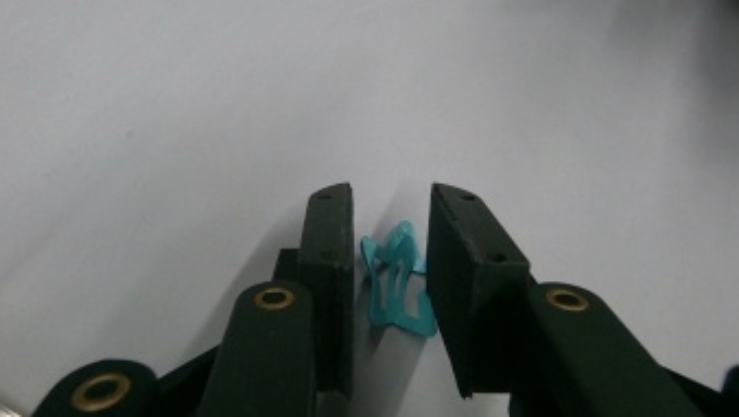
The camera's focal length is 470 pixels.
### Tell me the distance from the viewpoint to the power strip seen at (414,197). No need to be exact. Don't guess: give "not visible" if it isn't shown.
not visible

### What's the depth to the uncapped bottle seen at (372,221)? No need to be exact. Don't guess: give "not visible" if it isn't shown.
not visible

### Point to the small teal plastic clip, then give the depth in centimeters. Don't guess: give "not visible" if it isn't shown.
(394,282), 11 cm

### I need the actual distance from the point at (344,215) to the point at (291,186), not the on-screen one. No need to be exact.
4 cm.

